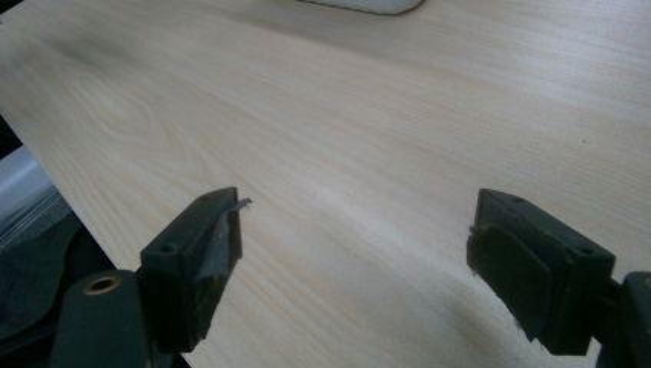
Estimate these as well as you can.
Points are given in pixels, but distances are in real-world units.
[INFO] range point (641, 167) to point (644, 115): 2.8 cm
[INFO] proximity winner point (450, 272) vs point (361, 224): Point (450, 272)
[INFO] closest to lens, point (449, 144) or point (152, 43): Point (449, 144)
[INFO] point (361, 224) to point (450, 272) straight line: 4.1 cm
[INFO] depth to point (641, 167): 13.2 cm
